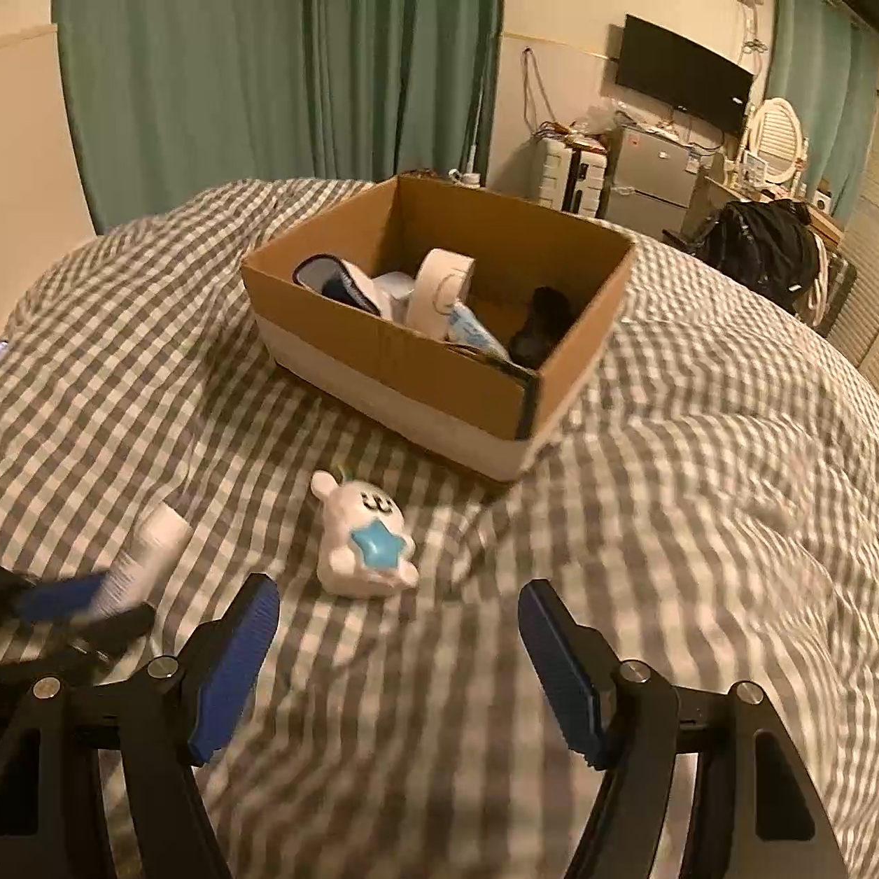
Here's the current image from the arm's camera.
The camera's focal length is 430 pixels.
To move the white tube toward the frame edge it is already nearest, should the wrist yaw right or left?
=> right
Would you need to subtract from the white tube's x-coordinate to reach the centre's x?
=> no
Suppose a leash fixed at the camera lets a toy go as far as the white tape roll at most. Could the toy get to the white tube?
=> yes
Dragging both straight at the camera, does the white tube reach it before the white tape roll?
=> yes
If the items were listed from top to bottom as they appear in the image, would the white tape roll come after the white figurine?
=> no
